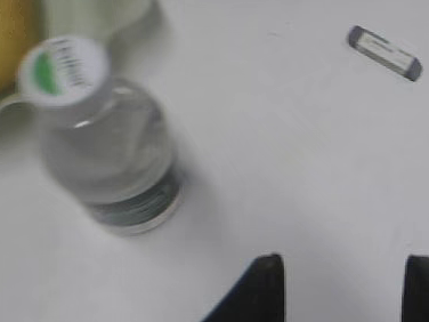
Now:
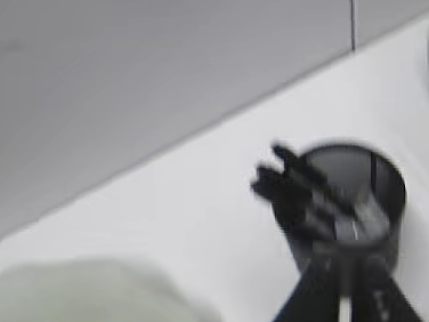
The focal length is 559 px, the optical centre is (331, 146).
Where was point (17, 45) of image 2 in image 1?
out of view
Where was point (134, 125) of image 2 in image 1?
out of view
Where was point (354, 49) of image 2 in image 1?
out of view
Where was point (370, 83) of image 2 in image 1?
out of view
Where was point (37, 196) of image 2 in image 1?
out of view
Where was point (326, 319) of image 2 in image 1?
on the gripper
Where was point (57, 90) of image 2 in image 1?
out of view
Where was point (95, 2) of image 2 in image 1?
out of view
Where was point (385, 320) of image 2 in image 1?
on the gripper
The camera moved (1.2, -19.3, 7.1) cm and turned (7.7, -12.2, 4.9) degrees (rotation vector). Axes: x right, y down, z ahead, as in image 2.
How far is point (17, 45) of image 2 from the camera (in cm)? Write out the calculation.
Match in image 1: out of view, so can't triangulate
Estimated depth ≈ 34.4 cm
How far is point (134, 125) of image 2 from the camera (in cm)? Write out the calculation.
Match in image 1: out of view, so can't triangulate
Estimated depth ≈ 45.6 cm
